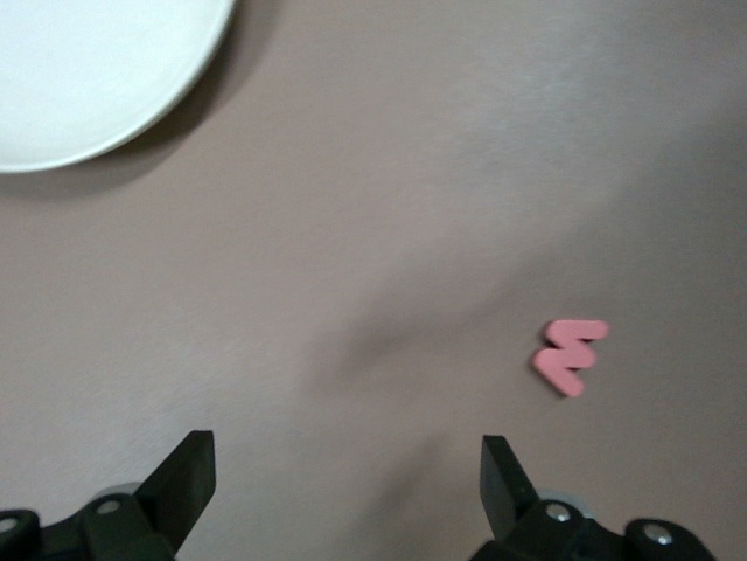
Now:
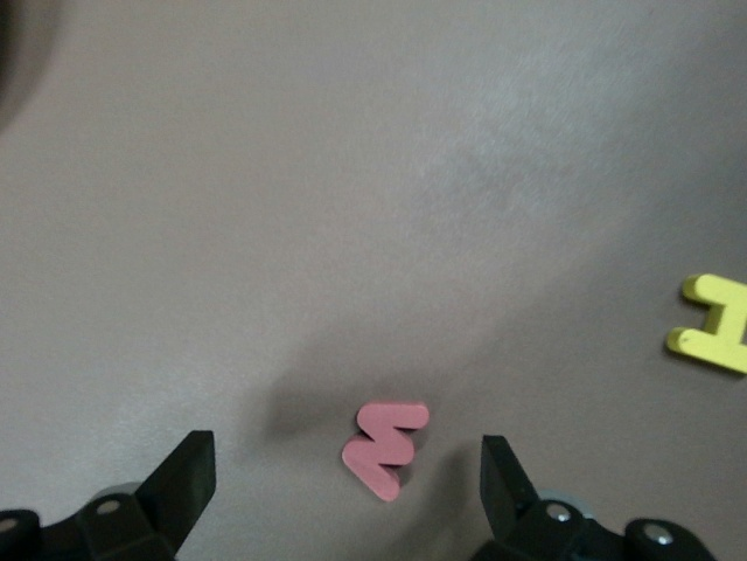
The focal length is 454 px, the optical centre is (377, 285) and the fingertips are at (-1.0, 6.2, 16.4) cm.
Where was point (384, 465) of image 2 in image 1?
[569, 369]
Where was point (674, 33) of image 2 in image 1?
out of view
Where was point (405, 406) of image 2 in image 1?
[585, 321]
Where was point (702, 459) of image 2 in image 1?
out of view
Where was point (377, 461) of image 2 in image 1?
[563, 365]
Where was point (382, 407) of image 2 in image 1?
[566, 322]
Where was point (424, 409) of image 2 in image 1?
[602, 324]
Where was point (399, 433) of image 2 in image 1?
[582, 343]
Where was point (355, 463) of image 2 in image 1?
[544, 368]
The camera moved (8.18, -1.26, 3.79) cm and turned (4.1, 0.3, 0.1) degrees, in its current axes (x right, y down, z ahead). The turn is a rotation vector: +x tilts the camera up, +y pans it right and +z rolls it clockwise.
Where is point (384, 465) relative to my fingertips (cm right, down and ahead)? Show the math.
In image 1: (569, 369)
Lens distortion: small
With the camera's turn undone = (569, 369) rotated by (-4.1, -0.3, -0.1) degrees = (569, 403)
Shift in x = 569 − 384 = 185 px
Pixels from centre = 569 − 377 = 192 px
Depth = (focal length × move right − pixels from centre × move ahead) ÷ shift = (454 × 8.18 − 192 × 3.79) ÷ 185 = (3713.72 − 727.68) ÷ 185 = 2986.04 ÷ 185 = 16.1 cm
Right of the camera = (x − centre x) × depth ÷ focal length = (384 − 377) × 16.1 ÷ 454 = 0.2 cm
Down from the camera = (y − centre y) × depth ÷ focal length = (465 − 285) × 16.1 ÷ 454 = 6.4 cm
From the fingertips = (right, down, depth) − fingertips = (0.2, 6.4, 16.1) − (-1.0, 6.2, 16.4) = (1.2, 0.2, -0.3) cm
Would closing now pinch that exact spot? yes
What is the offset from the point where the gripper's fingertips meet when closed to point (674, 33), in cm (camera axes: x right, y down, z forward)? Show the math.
In image 1: out of view, so can't triangulate
Estimated depth ≈ 17.2 cm
Right of the camera ≈ 11.4 cm
Down from the camera ≈ -9.6 cm
From the fingertips = (right, down, depth) − fingertips = (11.4, -9.6, 17.2) − (-1.0, 6.2, 16.4) = (12.4, -15.8, 0.8) cm
Would closing now pinch that exact spot? no
